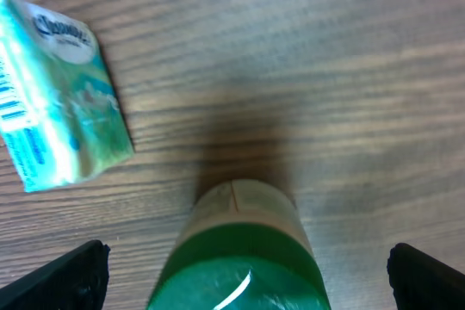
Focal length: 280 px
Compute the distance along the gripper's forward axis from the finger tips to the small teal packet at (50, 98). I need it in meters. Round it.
0.04
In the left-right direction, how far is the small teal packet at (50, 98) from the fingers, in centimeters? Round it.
left by 8
